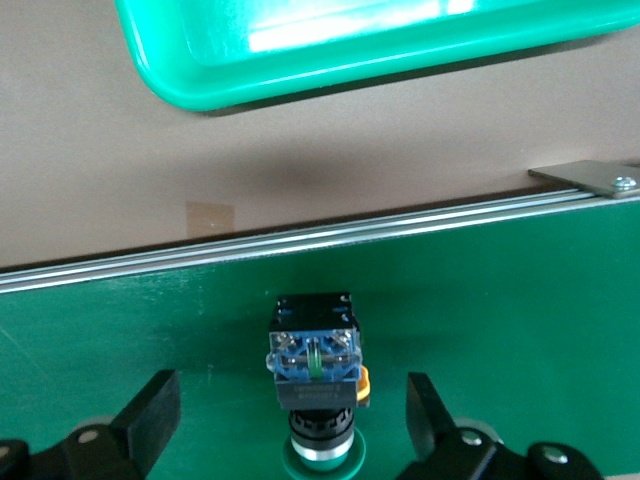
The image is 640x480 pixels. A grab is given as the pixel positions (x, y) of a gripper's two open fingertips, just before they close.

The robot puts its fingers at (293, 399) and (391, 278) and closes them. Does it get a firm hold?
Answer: Yes

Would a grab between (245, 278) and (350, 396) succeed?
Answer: Yes

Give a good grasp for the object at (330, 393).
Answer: [[252, 333], [384, 329]]

